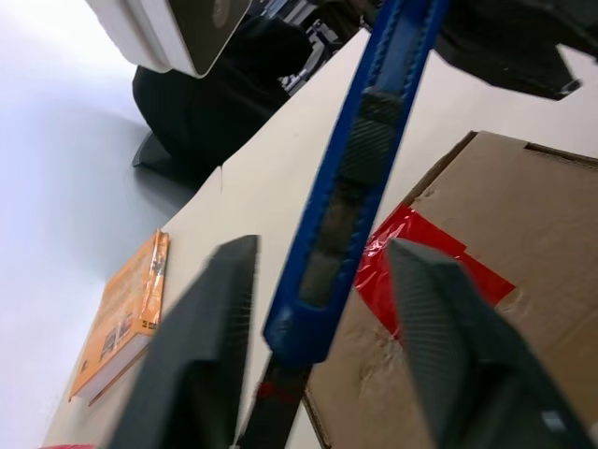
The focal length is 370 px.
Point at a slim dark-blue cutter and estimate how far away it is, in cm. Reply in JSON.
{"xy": [348, 177], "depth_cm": 9.0}
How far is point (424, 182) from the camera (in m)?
0.20
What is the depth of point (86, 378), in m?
0.50
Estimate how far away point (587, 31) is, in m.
0.08
